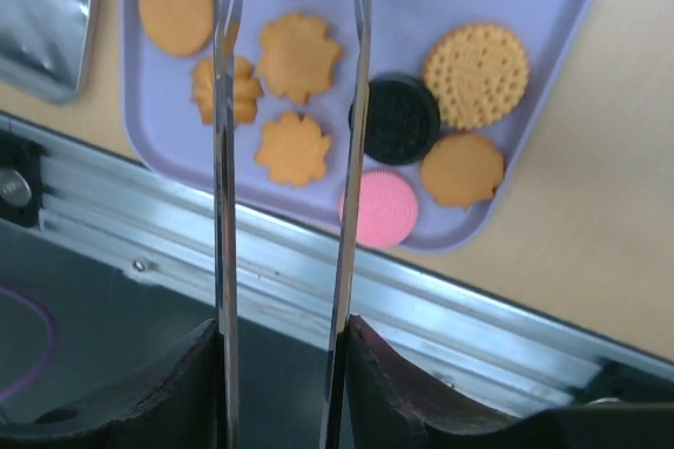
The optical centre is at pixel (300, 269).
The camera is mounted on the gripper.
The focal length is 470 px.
What would the camera-frame (x forward, y left, z up) coordinates of the orange cookie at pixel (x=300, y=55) be, in centimetres, if you shifted the origin to the gripper's fingertips?
Answer: (8.1, -0.5, 12.6)
